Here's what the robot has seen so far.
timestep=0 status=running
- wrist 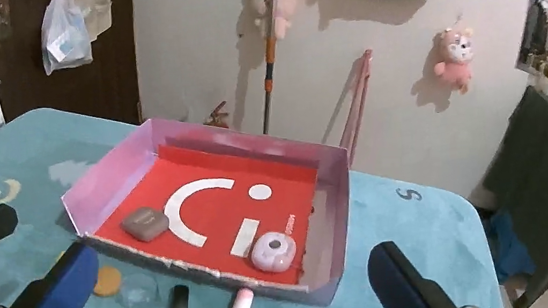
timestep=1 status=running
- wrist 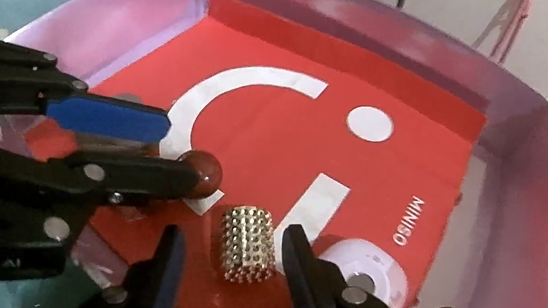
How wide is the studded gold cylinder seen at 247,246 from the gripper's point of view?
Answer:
Approximately 2.2 centimetres.
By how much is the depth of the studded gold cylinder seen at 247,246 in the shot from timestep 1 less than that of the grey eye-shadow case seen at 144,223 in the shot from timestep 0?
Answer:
25.1 centimetres.
